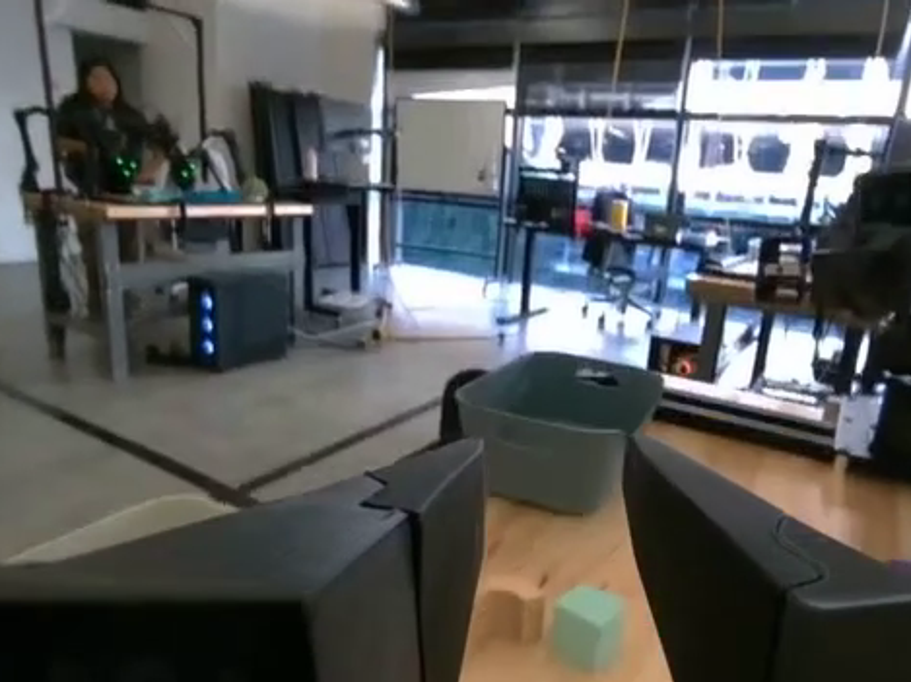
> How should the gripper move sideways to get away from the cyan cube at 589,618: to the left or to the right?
Left
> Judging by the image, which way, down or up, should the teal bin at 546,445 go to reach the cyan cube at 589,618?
Down
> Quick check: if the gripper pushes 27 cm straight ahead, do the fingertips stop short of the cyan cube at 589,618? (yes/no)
No
